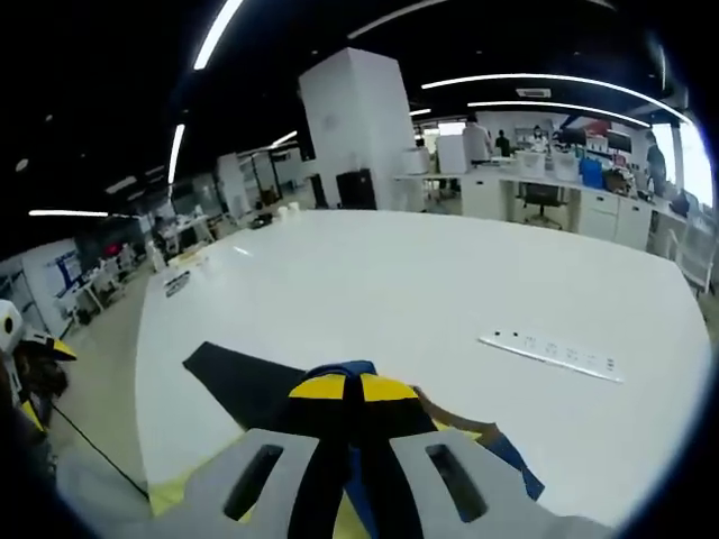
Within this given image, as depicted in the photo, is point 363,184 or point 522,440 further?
point 363,184

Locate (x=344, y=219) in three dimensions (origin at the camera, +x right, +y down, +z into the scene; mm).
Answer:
(-53, -246, 1138)

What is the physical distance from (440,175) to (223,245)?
6.445 feet

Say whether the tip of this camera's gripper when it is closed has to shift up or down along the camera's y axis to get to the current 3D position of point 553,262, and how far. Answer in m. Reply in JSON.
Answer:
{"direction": "up", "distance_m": 0.076}

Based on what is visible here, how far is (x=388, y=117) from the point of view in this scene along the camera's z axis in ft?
8.32

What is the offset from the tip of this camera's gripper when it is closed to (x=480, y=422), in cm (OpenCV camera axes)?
(13.7, 12.6, 8.3)

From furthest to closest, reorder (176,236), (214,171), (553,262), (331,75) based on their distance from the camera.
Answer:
(214,171) > (176,236) > (331,75) > (553,262)

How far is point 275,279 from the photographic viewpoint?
27.26 inches

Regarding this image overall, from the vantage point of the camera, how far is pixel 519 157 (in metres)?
1.53

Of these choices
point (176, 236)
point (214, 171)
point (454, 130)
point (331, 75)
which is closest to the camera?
point (331, 75)

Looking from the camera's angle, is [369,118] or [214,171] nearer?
[369,118]

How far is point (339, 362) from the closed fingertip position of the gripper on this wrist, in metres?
0.26

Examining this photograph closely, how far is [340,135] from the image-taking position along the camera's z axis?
2.65 metres

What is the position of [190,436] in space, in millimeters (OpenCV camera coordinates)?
(-262, 265, 238)

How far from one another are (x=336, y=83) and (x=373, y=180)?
54.76 inches

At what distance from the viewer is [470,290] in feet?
1.50

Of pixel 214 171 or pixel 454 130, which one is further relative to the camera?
pixel 214 171

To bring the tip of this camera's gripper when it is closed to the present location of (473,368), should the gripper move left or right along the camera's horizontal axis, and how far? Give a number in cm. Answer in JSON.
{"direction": "right", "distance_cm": 15.9}

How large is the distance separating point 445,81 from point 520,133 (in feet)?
8.40

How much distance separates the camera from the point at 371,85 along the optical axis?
2258mm

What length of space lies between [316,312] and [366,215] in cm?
74.5

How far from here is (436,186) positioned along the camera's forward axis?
404.0cm

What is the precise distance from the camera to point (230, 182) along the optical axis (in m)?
5.30

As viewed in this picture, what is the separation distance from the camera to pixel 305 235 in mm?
1049

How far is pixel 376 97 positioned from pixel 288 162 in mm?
3890

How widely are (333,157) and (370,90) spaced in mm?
1049

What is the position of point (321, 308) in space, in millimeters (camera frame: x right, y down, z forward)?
(-73, 83, 511)
